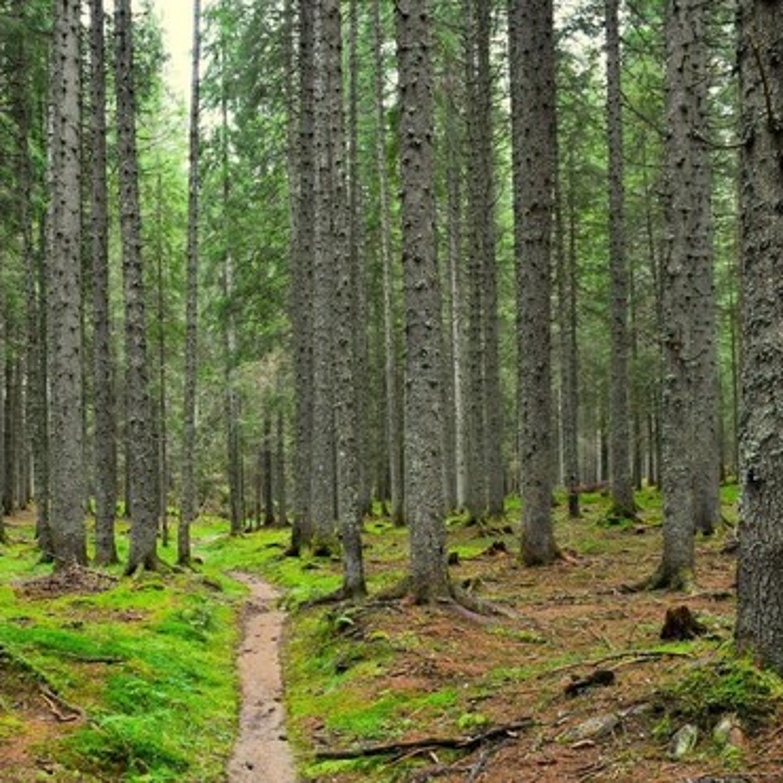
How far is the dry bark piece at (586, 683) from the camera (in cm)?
634.4
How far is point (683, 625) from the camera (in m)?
7.461
